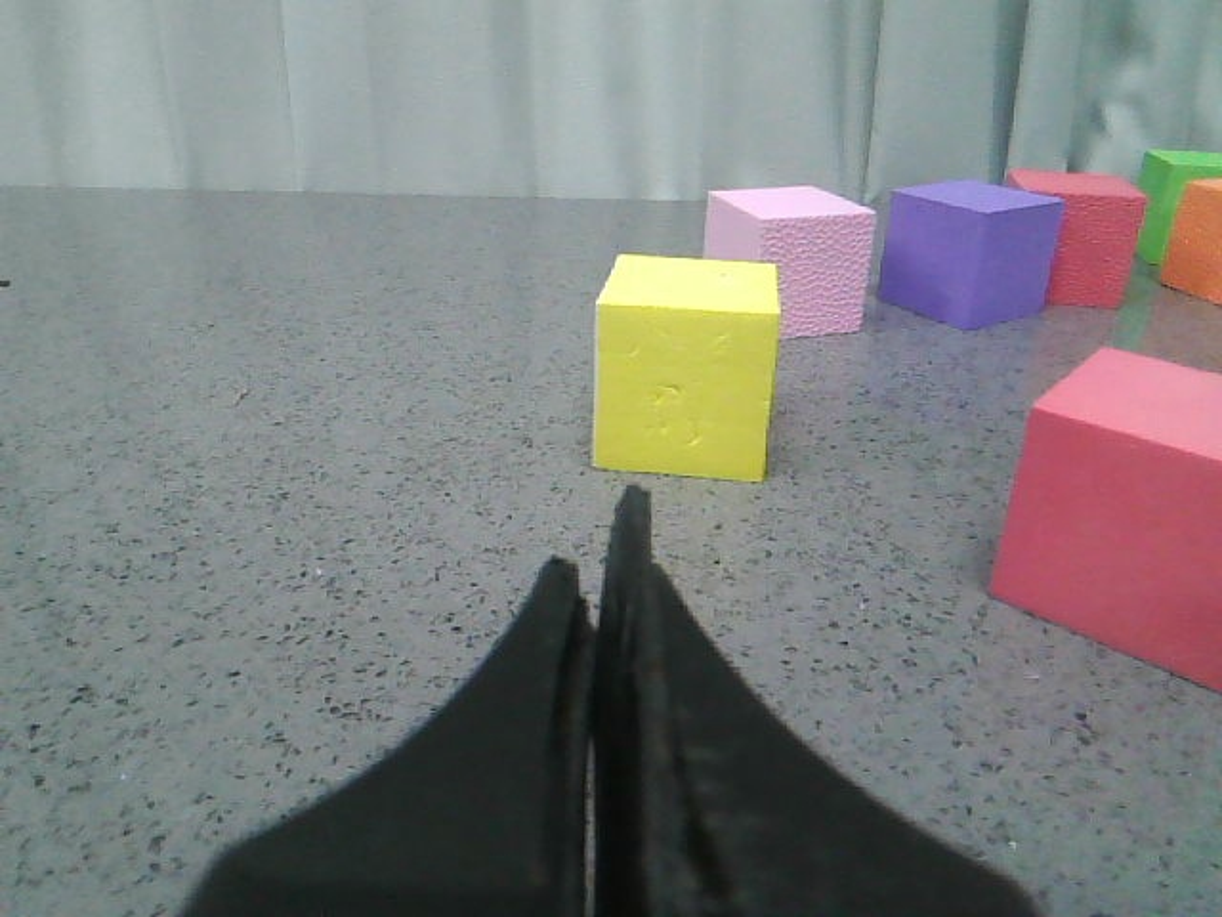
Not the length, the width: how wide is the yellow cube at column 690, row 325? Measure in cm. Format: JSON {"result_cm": 5.8}
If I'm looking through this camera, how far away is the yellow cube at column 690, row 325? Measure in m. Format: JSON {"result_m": 0.303}
